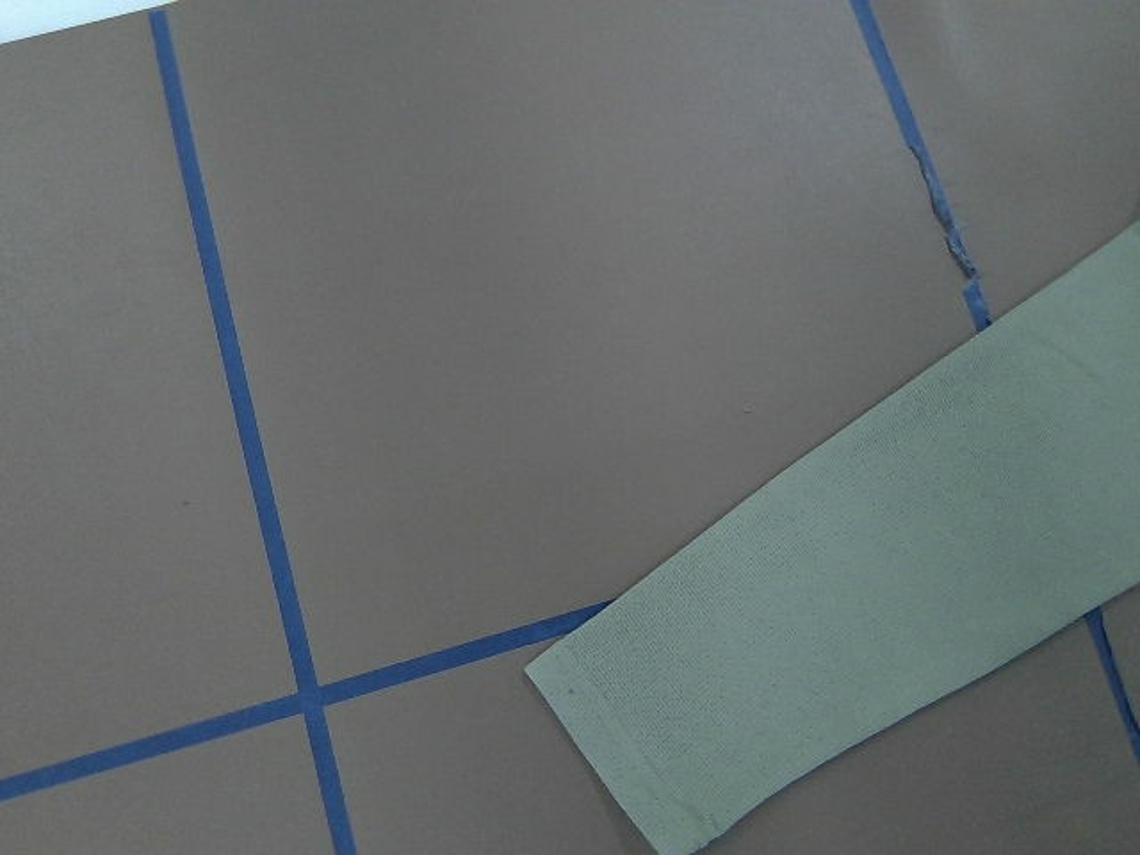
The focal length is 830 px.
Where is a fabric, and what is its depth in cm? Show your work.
Position in the image: (959, 524)
Edge pixels: (829, 443), (988, 670)
Apparent size = sqrt((988 - 829)^2 + (670 - 443)^2) = 277 px
Physical size ≈ 14.3 cm
Distance from the camera = focal length * physical size / apparent size = 830 * 14.3 / 277 = 42.8 cm
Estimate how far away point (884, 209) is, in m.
0.471
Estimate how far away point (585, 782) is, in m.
0.415
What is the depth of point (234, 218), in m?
0.456
